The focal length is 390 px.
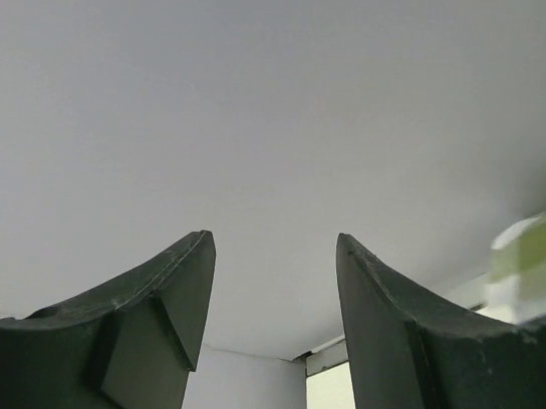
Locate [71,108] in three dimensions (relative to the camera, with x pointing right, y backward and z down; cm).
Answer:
(-9.4, -18.4, -4.5)

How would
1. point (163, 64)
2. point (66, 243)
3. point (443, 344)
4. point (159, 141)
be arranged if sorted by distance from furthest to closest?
point (66, 243)
point (159, 141)
point (163, 64)
point (443, 344)

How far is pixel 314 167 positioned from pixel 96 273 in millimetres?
202

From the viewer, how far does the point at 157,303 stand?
0.287 feet

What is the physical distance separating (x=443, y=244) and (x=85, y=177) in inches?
9.36

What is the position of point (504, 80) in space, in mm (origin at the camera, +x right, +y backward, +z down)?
(103, -170, -55)

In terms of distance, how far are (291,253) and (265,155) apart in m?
0.10

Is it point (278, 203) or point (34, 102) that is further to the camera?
point (278, 203)

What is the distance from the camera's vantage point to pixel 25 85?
0.17m

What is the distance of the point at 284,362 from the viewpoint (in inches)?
18.89

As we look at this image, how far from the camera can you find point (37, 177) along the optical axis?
223 mm

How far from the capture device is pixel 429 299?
0.08 metres

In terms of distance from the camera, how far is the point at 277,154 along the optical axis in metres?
0.21

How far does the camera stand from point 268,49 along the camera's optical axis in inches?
6.28

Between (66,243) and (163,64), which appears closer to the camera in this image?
(163,64)

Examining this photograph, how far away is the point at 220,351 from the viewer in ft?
1.48

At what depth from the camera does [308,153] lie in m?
0.21

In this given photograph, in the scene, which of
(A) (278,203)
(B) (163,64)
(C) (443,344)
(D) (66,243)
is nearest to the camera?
(C) (443,344)

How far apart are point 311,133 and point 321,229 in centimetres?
8.6

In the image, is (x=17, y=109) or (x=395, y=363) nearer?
(x=395, y=363)

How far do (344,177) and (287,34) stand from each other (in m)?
0.09

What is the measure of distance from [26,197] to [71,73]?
0.345 feet

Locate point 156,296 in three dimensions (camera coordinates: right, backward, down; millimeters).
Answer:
(-26, -88, 20)
